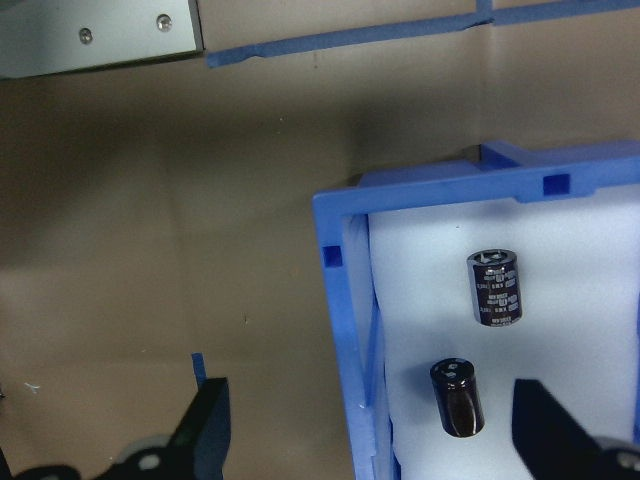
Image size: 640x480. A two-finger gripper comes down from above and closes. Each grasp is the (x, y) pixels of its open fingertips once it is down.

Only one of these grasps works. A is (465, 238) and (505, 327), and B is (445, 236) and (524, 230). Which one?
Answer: A

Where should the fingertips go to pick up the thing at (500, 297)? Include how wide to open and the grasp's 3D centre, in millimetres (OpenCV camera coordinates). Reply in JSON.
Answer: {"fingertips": [[451, 287], [532, 276]], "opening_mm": 51, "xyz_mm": [110, 28, 305]}

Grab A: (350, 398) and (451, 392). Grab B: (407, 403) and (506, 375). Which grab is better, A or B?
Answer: B

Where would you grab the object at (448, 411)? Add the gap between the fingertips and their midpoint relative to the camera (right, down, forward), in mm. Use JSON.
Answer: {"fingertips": [[420, 395], [493, 385]], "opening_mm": 51, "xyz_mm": [94, 107, 331]}

